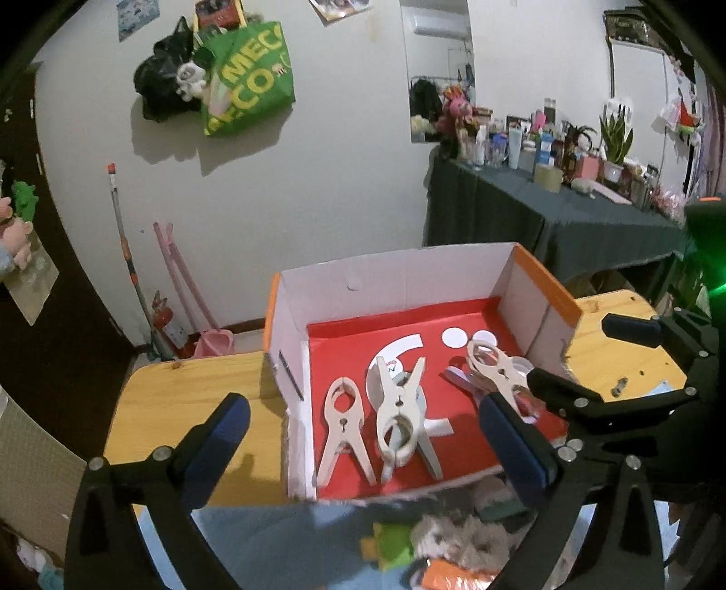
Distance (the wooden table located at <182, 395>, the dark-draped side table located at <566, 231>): 803 millimeters
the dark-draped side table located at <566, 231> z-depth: 502 millimeters
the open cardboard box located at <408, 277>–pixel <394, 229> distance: 946 millimeters
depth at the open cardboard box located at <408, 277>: 305 millimeters
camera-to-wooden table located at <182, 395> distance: 302 millimeters
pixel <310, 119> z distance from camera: 811 millimeters
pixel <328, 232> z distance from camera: 1132 millimeters
